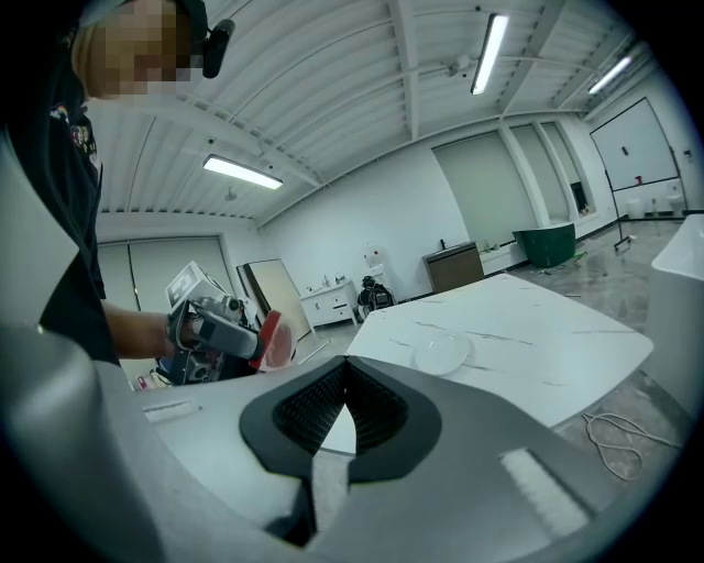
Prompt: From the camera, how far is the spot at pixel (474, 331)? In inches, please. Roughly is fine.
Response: The spot at pixel (474, 331) lies at roughly 15 inches from the camera.

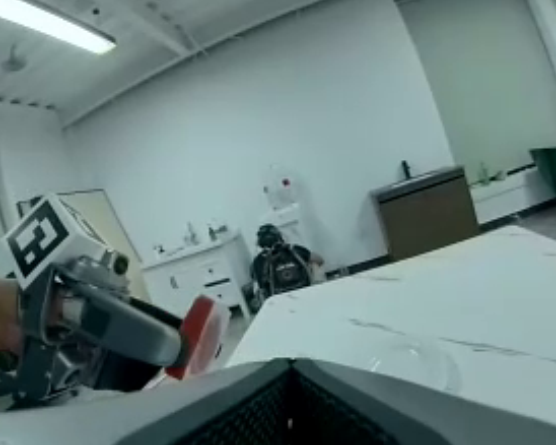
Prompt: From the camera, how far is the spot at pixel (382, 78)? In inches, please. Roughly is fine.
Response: The spot at pixel (382, 78) lies at roughly 109 inches from the camera.

